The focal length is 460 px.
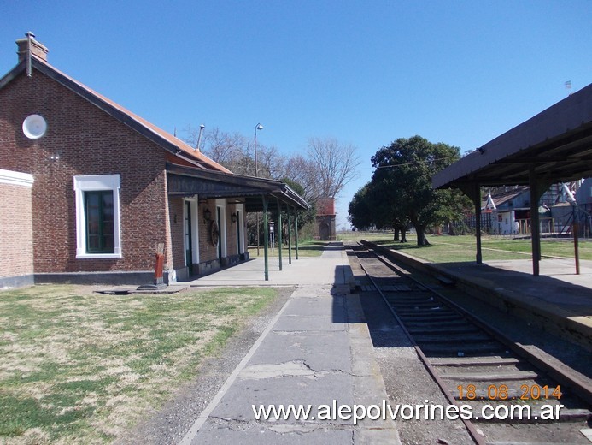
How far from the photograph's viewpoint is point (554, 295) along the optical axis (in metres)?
9.73

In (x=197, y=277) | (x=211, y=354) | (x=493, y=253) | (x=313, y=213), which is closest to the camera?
(x=211, y=354)

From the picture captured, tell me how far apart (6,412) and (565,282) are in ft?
39.0

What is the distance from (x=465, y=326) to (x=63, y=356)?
690cm

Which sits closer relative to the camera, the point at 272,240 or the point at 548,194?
the point at 272,240

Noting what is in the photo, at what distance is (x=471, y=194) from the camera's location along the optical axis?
17422 mm

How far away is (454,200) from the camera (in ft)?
117

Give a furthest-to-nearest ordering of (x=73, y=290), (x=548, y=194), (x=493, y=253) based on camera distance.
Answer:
(x=548, y=194) > (x=493, y=253) > (x=73, y=290)

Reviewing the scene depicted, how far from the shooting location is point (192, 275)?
16.7 meters

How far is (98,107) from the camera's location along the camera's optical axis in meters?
14.2

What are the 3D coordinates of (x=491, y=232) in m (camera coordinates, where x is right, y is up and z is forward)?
(24.38, -1.22, 57.84)

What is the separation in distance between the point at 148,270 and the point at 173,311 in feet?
15.4

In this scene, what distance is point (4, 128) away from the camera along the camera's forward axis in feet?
47.8

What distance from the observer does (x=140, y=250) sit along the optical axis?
1413 centimetres

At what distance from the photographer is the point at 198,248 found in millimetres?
16984

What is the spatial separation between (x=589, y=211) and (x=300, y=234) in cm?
3038

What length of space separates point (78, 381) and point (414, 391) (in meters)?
3.91

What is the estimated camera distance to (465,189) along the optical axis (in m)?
17.4

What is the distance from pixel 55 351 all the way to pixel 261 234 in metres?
35.6

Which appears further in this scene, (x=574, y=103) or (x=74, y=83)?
(x=74, y=83)

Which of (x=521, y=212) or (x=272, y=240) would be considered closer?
(x=272, y=240)

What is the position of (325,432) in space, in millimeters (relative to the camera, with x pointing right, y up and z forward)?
(262, -1839, 4070)

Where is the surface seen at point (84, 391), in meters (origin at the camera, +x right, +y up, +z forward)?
(-2.31, -1.84, 5.05)
